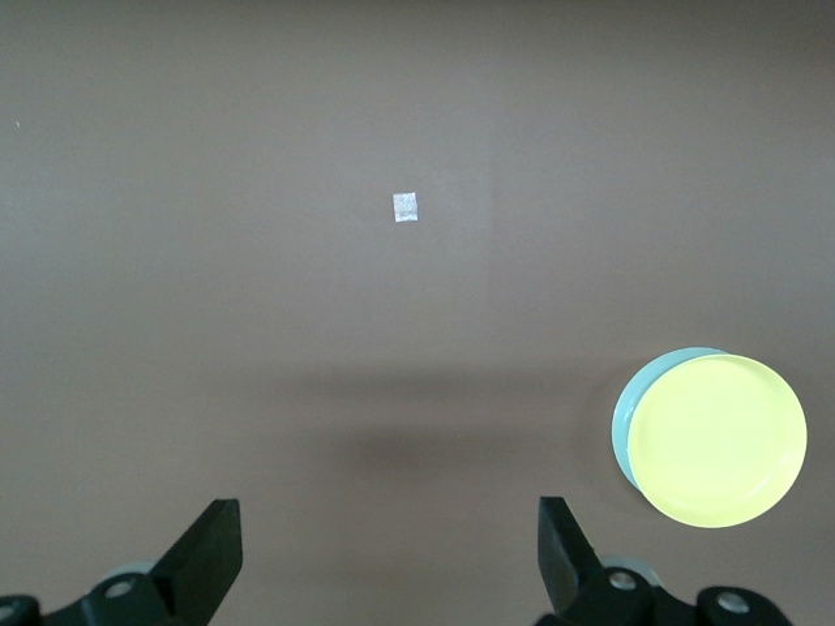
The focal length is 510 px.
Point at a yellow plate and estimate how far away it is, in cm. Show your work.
Pixel: (718, 431)
Endpoints: (628, 440), (805, 440)
Apparent size = 805 - 628 = 177 px
Actual size: about 17.9 cm
Distance = focal length * actual size / apparent size = 510 * 17.9 / 177 = 51.6 cm
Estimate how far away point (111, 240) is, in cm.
54.9
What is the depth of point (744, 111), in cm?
52.3
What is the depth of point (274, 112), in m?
0.534
